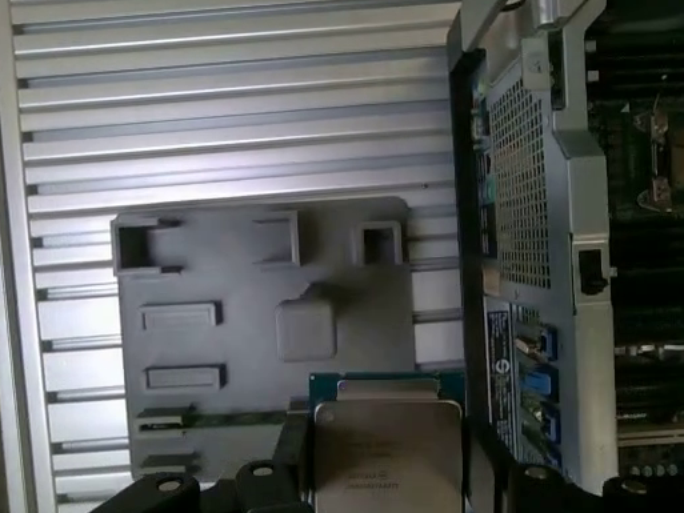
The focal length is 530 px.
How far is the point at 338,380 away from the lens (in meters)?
0.148

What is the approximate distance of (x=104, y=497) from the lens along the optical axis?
392 millimetres

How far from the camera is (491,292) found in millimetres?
350

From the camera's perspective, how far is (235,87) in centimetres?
38.9

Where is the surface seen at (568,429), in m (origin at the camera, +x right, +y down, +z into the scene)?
(0.103, 0.078, 0.233)

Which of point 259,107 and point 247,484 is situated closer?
point 247,484

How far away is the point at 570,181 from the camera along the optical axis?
0.729 feet

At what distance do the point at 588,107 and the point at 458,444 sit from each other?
31.3 centimetres

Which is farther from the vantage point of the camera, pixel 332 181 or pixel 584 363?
pixel 332 181

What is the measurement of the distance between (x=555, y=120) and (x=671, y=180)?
0.636 feet

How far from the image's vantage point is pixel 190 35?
1.278 ft

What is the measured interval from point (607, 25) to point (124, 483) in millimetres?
486

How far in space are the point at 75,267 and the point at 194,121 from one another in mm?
140

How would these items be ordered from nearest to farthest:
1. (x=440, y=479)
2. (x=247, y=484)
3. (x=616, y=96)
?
(x=247, y=484)
(x=440, y=479)
(x=616, y=96)

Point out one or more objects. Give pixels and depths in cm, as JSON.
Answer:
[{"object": "cpu", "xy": [387, 465], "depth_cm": 13.5}]

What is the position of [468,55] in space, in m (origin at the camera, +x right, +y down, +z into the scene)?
(0.082, -0.130, 0.339)

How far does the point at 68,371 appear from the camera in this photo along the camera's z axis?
0.392 meters

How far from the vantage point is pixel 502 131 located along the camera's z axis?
0.311 m
